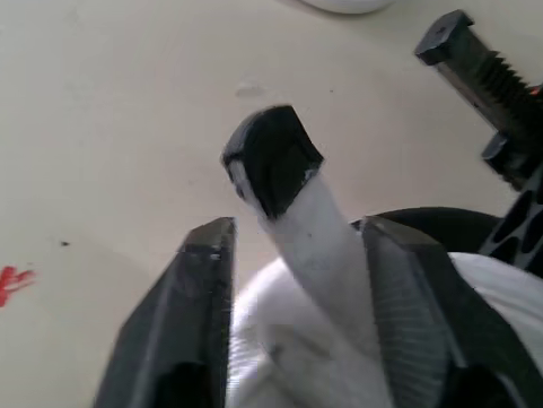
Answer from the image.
Operator: Estimate how far from the lens the strap near (279, 158) is. Give it in inches.
Robot: about 3.5 inches
Operator: Distance between the spot at pixel (187, 324) and the strap near (279, 158) please
Give it in inches.
Robot: about 1.5 inches
Operator: Check the photo: how much farther is the spot at pixel (525, 184) than the spot at pixel (300, 148), in inches?
Robot: about 1.5 inches
Operator: Is the spot at pixel (336, 284) at a shallower depth than the spot at pixel (187, 324)? (Y/N)
Robot: N
